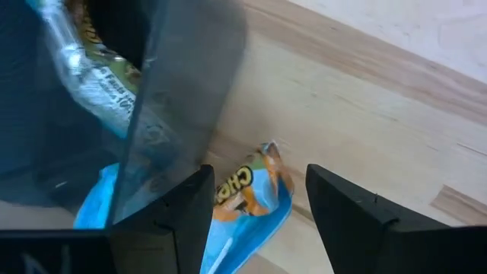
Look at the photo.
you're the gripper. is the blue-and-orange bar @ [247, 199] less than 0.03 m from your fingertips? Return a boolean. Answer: True
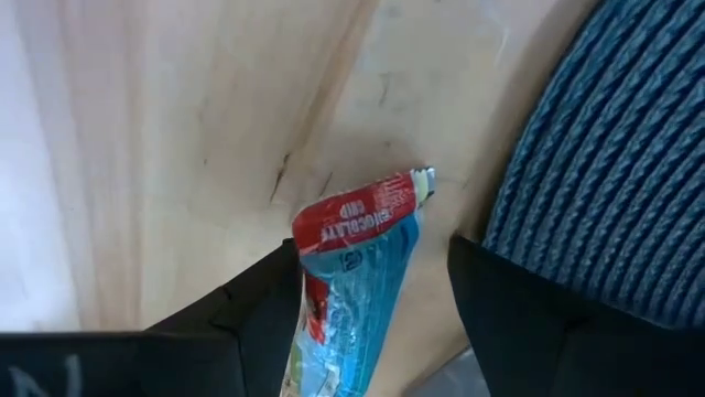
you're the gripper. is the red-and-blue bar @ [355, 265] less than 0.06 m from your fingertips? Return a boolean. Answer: True
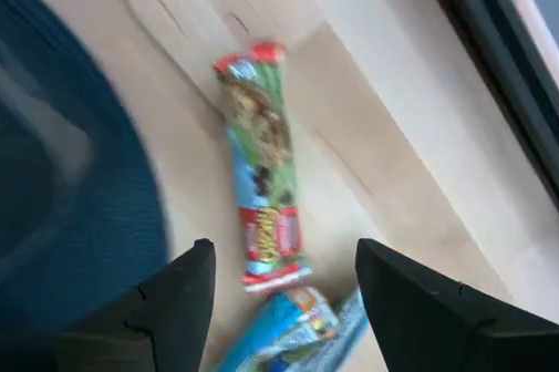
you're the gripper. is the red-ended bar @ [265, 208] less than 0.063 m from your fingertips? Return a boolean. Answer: False
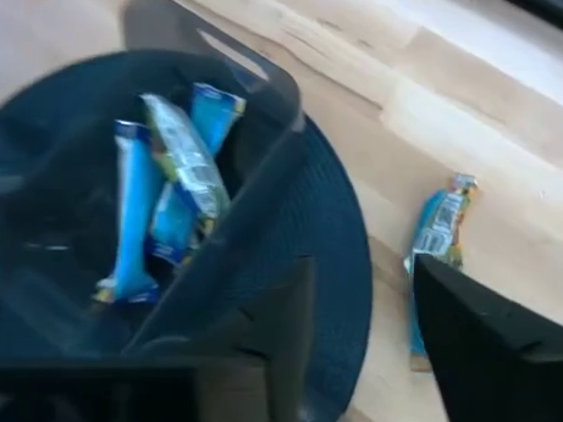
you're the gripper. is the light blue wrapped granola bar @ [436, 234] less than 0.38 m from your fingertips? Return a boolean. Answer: True
